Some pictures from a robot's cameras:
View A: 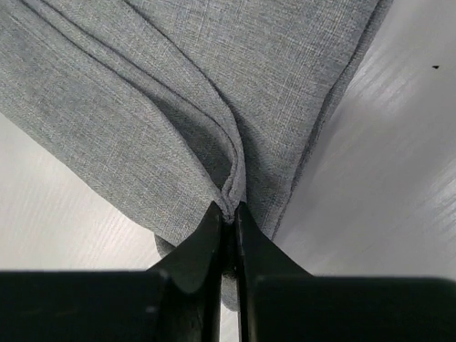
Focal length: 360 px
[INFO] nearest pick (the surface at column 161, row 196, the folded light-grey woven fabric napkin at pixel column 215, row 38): the folded light-grey woven fabric napkin at pixel column 215, row 38
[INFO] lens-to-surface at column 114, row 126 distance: 7.1 inches
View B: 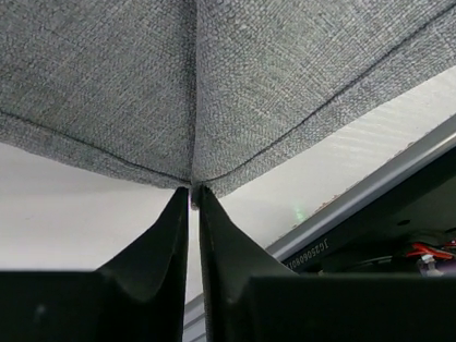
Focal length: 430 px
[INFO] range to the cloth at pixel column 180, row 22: 3.8 inches
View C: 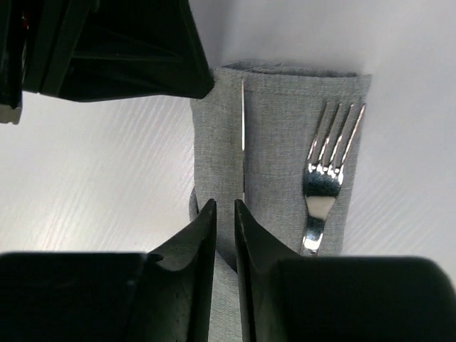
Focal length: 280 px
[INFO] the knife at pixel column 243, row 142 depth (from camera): 6.3 inches
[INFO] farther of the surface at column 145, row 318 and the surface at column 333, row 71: the surface at column 333, row 71
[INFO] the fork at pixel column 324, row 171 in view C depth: 6.7 inches
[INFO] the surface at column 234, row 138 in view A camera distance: 6.0 inches
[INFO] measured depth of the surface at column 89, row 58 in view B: 3.9 inches
